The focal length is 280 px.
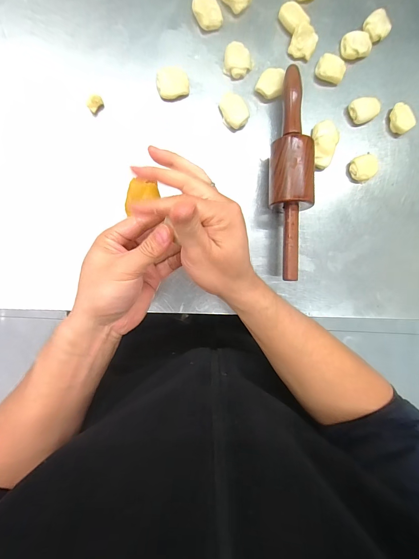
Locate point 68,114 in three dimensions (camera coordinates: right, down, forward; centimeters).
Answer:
(-20.0, -23.3, 39.7)

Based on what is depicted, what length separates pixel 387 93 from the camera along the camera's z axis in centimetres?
45.4

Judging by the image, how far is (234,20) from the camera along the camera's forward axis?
42.5 centimetres

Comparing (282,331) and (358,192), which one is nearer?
(282,331)

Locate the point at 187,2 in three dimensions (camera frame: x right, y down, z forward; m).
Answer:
(-0.033, -0.410, 0.416)

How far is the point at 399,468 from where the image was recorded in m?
0.25

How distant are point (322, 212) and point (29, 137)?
439 millimetres

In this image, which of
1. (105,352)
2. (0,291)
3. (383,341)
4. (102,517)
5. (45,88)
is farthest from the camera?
(383,341)

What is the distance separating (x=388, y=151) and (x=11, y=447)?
0.64m

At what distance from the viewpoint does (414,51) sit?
1.506 feet

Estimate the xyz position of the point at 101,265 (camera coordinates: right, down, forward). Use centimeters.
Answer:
(-10.2, -1.3, 26.5)

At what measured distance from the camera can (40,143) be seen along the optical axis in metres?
0.40

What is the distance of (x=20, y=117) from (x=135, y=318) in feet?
1.08

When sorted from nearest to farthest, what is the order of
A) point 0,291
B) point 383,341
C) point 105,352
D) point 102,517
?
point 102,517
point 105,352
point 0,291
point 383,341

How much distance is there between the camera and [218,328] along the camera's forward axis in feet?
1.47

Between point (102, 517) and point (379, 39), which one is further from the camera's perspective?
point (379, 39)

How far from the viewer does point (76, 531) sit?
0.18m

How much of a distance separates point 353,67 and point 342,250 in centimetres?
29.5

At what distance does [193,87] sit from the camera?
0.42 metres

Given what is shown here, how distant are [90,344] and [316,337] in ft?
0.78

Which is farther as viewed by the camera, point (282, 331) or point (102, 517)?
point (282, 331)

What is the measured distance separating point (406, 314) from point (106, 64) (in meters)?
0.59

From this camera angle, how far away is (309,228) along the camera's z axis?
43.1cm
